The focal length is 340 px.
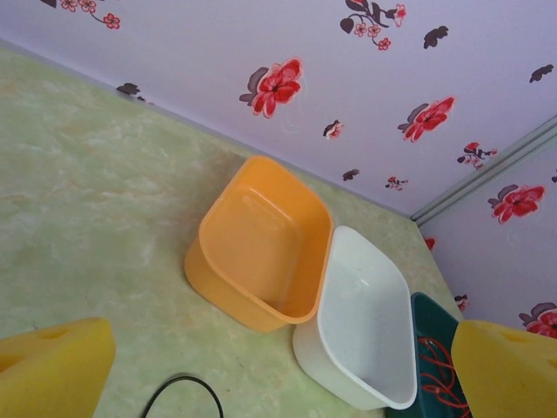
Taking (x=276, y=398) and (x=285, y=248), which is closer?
(x=276, y=398)

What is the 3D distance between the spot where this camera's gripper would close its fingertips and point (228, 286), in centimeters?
25.7

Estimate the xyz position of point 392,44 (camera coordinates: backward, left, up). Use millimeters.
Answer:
(-559, -187, 270)

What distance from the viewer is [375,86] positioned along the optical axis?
2.019ft

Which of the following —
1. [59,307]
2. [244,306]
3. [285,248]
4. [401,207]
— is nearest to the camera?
[59,307]

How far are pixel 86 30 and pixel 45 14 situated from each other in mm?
46

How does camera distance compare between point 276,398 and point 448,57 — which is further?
point 448,57

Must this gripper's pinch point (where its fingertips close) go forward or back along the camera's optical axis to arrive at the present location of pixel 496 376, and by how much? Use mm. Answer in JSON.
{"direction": "back", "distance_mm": 19}

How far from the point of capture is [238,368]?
358 millimetres

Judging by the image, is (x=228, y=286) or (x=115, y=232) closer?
(x=228, y=286)

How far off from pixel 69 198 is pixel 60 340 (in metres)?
0.329

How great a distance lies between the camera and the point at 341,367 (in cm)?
36.1

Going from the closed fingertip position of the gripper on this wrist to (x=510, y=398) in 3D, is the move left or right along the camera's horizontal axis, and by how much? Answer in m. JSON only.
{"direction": "right", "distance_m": 0.048}

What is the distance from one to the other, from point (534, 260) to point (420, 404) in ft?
1.721

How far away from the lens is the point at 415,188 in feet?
2.859

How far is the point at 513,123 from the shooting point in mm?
753

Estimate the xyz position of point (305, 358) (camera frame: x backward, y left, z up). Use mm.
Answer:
(-394, -31, -173)

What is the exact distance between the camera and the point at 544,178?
0.765 m

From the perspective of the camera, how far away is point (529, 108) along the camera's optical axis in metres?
0.729

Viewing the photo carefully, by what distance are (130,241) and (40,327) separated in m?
0.118

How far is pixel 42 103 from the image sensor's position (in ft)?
1.329

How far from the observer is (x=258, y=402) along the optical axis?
35.0 cm

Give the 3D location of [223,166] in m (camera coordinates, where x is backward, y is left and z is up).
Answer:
(-0.547, 0.088, 0.067)

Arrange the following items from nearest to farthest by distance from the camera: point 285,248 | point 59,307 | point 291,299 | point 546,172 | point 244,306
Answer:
1. point 59,307
2. point 244,306
3. point 291,299
4. point 285,248
5. point 546,172

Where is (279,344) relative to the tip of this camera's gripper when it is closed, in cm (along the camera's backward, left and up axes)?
(-31.5, 0.0, -13.3)

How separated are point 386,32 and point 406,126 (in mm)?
217

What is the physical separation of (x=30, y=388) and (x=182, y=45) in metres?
0.520
